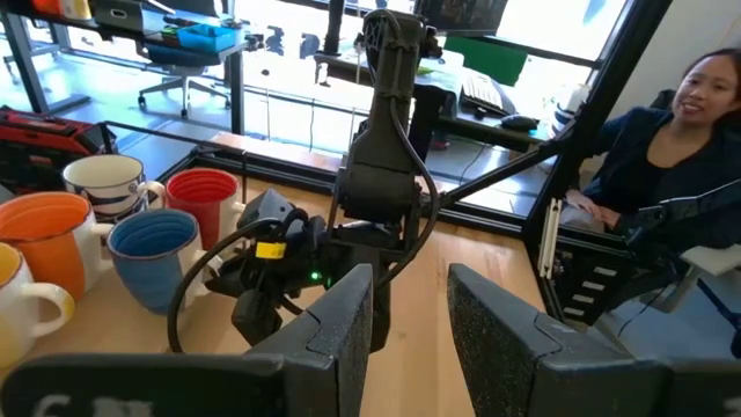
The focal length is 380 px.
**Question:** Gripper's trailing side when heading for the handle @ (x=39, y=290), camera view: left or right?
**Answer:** right

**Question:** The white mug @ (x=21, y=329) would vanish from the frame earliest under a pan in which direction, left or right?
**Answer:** right

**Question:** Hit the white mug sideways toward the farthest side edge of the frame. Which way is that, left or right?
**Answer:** right

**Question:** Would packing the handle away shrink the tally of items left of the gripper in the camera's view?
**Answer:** yes

